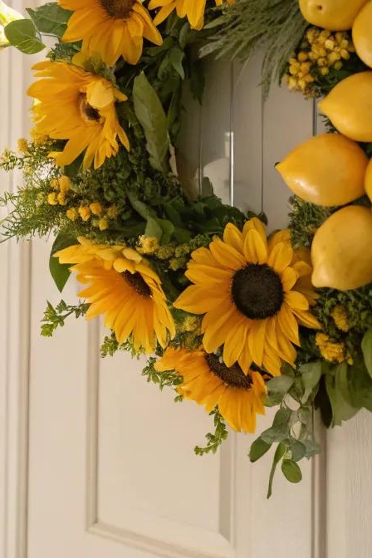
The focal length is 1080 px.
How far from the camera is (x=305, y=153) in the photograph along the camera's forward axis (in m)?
0.84

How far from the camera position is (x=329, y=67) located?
843mm

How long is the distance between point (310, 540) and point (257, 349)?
25 centimetres

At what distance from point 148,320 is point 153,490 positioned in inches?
11.7

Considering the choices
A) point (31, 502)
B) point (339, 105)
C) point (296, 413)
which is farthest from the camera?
point (31, 502)

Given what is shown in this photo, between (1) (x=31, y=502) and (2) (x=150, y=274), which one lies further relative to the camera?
(1) (x=31, y=502)

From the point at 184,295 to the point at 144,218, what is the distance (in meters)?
0.11

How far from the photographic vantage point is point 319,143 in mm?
840

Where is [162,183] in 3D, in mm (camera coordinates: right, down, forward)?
(-22, -91, 1012)

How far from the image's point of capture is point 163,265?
3.15ft

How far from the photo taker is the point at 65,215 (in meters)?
1.00

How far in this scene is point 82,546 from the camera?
1.26 meters

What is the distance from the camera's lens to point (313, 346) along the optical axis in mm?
915

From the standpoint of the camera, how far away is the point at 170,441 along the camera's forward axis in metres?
1.17

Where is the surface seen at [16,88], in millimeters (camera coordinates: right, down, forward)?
(-201, -225, 1257)

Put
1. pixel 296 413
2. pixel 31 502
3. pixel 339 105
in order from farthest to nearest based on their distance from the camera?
pixel 31 502, pixel 296 413, pixel 339 105

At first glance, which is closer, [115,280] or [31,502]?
[115,280]

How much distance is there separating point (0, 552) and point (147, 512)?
23 cm

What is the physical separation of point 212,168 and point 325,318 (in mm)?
259

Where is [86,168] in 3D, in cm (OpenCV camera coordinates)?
(-9, -10, 98)

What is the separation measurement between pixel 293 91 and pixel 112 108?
6.5 inches

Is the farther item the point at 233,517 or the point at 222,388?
the point at 233,517

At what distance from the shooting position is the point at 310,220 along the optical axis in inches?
35.8
